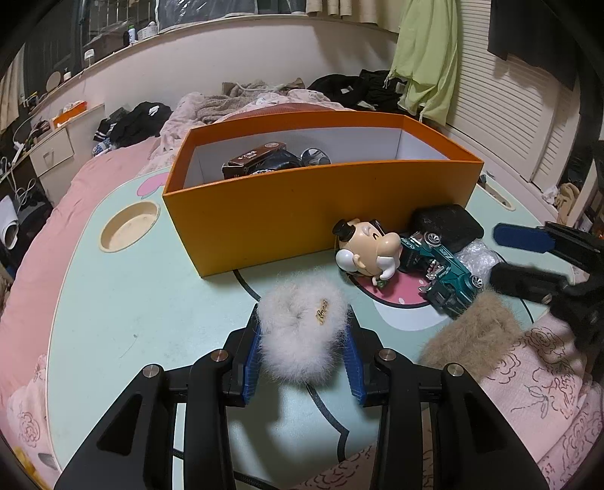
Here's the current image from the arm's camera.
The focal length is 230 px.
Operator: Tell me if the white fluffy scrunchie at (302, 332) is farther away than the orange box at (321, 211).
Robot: no
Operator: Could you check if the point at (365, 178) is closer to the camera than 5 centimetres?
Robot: no
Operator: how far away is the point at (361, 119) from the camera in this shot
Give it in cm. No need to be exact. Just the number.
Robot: 23
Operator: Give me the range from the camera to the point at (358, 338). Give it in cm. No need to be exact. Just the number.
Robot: 9
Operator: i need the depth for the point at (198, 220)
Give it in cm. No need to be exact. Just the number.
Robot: 12
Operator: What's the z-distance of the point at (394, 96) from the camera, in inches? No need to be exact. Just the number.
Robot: 36
